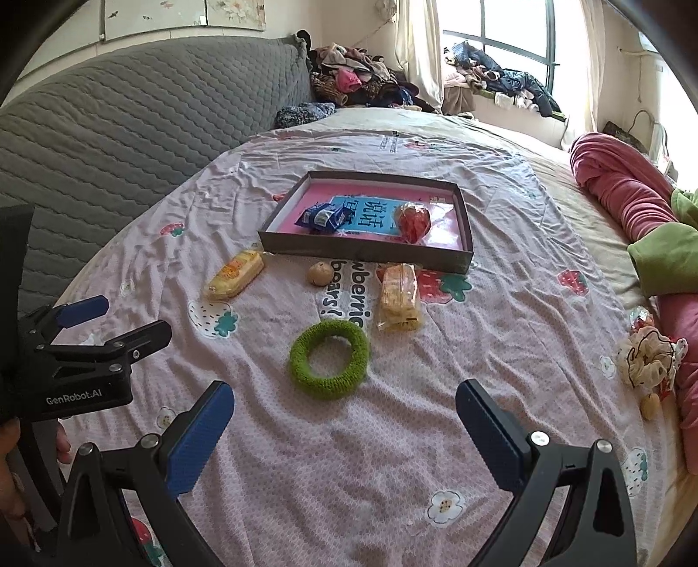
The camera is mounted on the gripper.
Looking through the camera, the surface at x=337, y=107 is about 1415 millimeters away.
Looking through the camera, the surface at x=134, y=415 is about 202 millimeters away.
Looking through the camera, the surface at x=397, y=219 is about 362 millimeters away.
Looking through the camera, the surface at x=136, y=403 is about 211 millimeters away.
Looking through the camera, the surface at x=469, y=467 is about 171 millimeters away.
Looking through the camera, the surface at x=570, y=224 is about 432 millimeters away.
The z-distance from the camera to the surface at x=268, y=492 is 165 millimeters.
